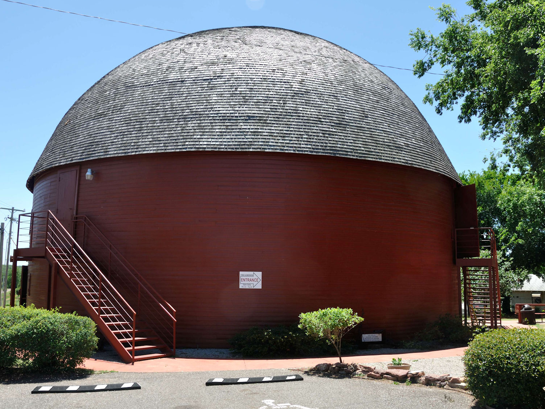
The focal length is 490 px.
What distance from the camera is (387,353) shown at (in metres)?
12.7

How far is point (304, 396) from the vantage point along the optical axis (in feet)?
25.6

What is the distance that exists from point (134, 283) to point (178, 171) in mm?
3281

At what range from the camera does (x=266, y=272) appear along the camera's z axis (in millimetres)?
13032

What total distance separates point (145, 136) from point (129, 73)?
13.4 feet

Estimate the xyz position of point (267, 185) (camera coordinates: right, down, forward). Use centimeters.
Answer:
(-13, -52, 1334)

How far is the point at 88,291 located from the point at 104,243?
2.02 meters

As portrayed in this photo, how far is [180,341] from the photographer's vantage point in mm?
12892

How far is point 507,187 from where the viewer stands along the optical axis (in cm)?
3531

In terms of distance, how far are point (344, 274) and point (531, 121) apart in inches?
239

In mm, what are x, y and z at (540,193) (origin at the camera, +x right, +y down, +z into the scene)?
(15490, -622, 28636)

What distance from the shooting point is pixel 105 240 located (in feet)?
46.0

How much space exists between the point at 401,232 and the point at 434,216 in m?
1.94

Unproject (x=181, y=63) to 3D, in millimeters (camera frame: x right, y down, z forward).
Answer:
(-2978, -4578, 16063)

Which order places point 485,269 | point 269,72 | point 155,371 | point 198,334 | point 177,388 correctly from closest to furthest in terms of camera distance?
point 177,388
point 155,371
point 198,334
point 269,72
point 485,269

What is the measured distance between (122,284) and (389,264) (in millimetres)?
7533

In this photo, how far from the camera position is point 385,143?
14.7 meters

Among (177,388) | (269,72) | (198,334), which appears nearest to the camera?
(177,388)

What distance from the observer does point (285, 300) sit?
42.7ft

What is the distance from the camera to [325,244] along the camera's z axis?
1351 cm

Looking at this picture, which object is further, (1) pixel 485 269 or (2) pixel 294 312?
(1) pixel 485 269

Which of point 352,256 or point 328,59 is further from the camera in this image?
point 328,59

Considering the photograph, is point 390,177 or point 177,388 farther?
point 390,177
